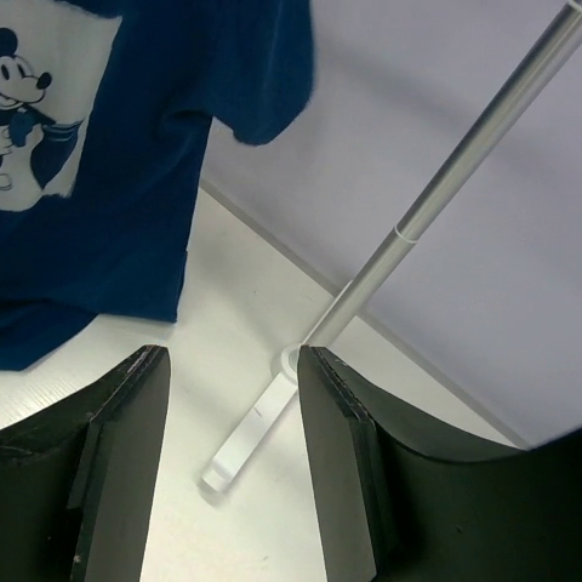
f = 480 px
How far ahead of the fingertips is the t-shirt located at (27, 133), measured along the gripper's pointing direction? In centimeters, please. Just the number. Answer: 27.1
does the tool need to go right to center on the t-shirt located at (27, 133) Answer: no
